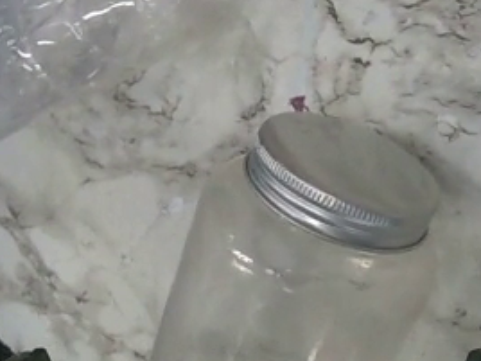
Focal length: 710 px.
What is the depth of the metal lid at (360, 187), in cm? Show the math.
Physical size ≈ 5.0 cm
Endpoints: (258, 141), (430, 219)
Apparent size = sqrt((430 - 258)^2 + (219 - 141)^2) = 189 px
Depth = focal length * physical size / apparent size = 710 * 5.0 / 189 = 18.8 cm
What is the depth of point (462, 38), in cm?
20.0
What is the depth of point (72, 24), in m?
0.257
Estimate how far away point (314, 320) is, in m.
0.188
